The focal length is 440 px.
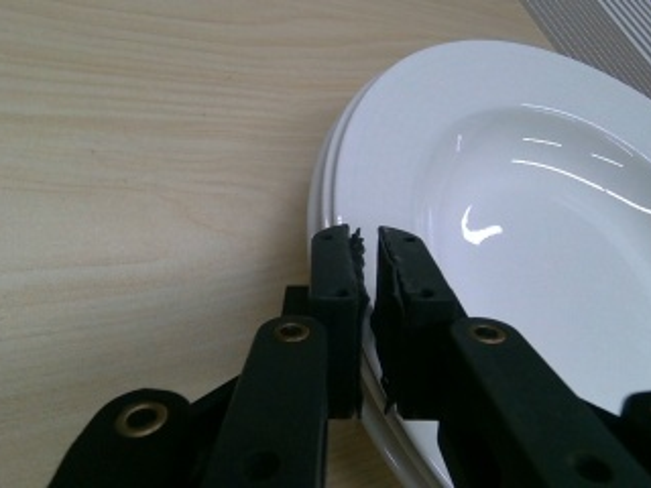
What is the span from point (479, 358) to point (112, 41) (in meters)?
0.193

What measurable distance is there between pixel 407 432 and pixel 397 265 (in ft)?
0.110

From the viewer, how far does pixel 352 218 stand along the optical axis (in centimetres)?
12.3

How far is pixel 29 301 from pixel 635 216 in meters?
0.248

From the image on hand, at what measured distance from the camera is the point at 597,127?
0.662 feet

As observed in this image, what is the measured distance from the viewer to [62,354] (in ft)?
0.409

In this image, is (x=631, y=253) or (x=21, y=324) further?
(x=631, y=253)

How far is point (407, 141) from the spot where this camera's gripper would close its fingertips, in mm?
68

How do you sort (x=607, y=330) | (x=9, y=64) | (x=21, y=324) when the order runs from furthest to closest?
1. (x=607, y=330)
2. (x=9, y=64)
3. (x=21, y=324)

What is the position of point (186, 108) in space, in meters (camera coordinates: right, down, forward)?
(-0.058, -0.056, 0.183)

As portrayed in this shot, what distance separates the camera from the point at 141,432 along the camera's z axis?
2.26 inches

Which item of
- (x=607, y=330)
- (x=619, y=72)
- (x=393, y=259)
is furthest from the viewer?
(x=619, y=72)

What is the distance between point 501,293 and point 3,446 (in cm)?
16.9

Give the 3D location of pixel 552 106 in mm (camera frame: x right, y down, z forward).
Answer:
(102, -62, 197)

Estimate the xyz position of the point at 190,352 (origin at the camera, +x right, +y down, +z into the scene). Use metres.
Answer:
(-0.042, 0.034, 0.138)

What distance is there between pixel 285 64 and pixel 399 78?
0.077 meters

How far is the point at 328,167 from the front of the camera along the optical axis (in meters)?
0.131

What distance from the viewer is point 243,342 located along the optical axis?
0.480ft

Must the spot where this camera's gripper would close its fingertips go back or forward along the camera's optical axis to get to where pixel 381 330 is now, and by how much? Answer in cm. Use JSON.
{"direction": "back", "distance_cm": 2.2}

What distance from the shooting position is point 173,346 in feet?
0.450

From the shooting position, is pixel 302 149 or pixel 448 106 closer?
pixel 448 106

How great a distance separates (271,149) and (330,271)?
0.116m

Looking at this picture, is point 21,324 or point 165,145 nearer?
point 21,324

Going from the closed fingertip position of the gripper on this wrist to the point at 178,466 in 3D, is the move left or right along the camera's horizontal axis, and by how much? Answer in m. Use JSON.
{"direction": "left", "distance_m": 0.029}

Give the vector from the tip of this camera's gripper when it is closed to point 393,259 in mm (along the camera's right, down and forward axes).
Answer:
(4, -4, -23)

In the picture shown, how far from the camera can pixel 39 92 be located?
16.1 centimetres

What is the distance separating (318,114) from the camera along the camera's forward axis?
0.696ft
